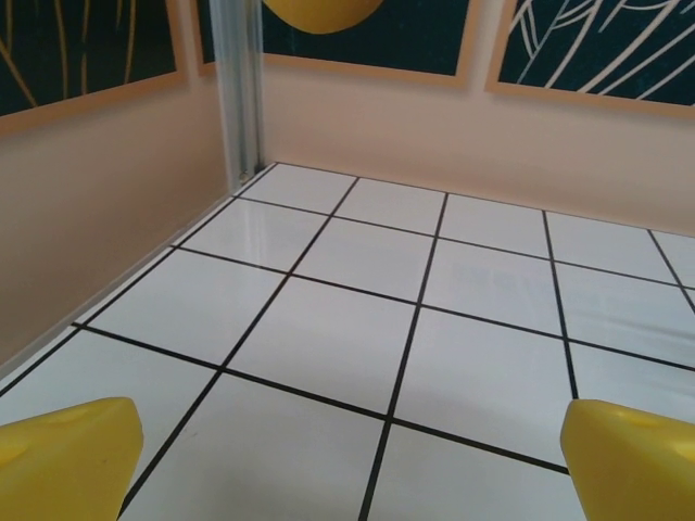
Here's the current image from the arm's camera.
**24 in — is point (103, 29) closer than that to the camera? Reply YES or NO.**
YES

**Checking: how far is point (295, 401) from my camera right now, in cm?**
23.3 cm

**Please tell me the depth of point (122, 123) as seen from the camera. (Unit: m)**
0.349 m

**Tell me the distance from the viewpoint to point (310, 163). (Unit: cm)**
52.7 cm

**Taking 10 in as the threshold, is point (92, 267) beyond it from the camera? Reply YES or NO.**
YES

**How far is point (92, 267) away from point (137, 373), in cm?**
15.9 cm

